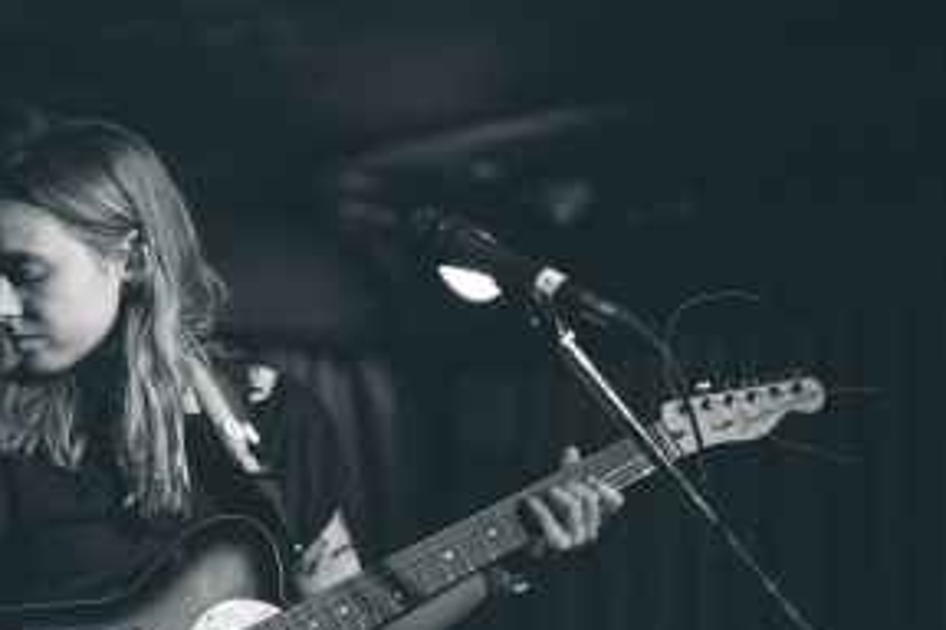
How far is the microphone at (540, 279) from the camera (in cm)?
227.7
